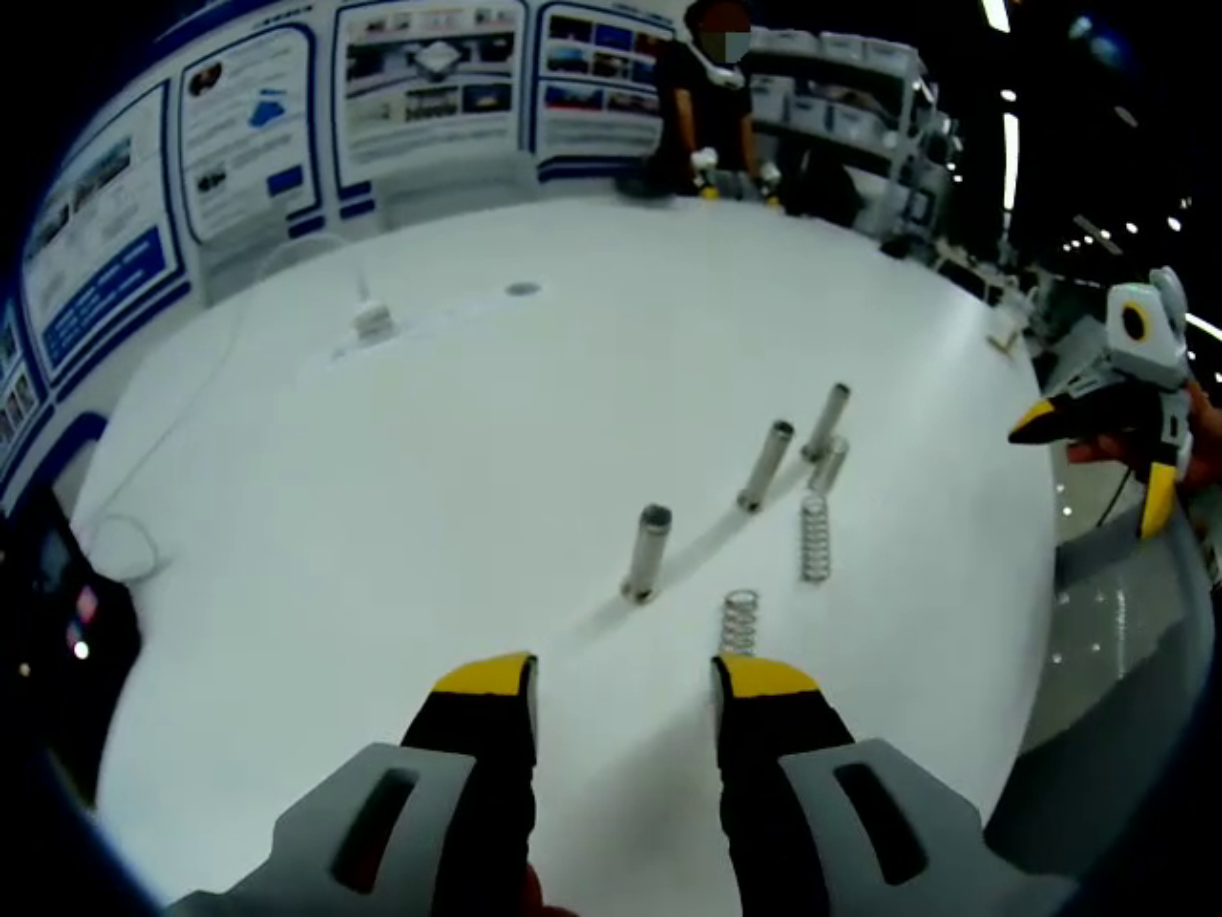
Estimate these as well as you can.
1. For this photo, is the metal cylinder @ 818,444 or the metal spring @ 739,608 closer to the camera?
The metal spring.
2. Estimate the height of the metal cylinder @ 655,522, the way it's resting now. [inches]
2.3 in.
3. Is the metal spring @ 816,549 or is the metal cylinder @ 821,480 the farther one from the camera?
The metal cylinder.
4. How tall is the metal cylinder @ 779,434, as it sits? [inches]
2.2 in.
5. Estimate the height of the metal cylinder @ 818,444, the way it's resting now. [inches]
2.2 in.
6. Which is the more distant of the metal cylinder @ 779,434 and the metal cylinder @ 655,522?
The metal cylinder @ 779,434.
